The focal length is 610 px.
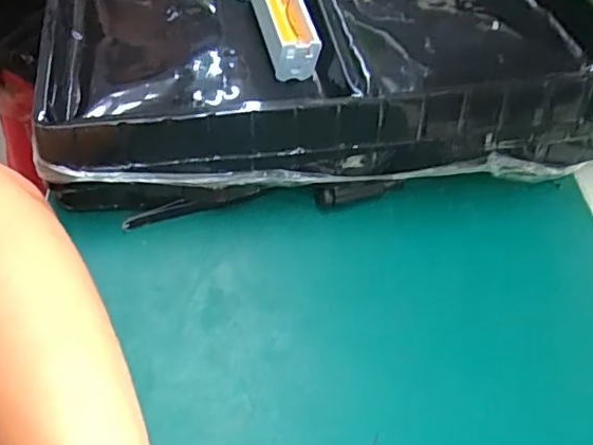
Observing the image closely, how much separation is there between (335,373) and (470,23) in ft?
0.887

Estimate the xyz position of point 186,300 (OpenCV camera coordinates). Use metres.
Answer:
(-0.062, 0.044, 0.344)

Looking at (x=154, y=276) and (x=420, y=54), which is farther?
(x=420, y=54)

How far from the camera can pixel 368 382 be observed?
0.349 m

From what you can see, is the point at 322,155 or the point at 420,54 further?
the point at 420,54

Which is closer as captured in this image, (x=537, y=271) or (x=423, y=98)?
(x=423, y=98)

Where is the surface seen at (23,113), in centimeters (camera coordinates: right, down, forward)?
(-42.4, -16.9, 90.6)

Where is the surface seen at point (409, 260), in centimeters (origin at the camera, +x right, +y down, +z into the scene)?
(7.0, 2.3, 39.1)

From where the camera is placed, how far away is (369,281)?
0.382 meters

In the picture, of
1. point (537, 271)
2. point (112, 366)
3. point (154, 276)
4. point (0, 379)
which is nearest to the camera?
point (0, 379)

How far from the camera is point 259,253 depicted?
1.217 feet

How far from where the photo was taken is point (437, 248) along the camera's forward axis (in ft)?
1.298

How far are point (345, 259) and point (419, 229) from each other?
5.3cm

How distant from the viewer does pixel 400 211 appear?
400 millimetres

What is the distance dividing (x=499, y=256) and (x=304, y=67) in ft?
0.561

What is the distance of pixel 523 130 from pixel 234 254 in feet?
0.641

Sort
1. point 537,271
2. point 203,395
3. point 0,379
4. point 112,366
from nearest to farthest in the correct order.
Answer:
point 0,379
point 112,366
point 203,395
point 537,271

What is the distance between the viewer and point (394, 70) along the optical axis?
0.411 meters

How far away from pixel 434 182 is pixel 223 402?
0.642ft

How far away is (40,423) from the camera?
0.235 meters

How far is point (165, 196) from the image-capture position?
0.364 m

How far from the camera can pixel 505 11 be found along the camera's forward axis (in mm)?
472

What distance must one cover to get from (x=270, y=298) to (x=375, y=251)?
0.252 ft
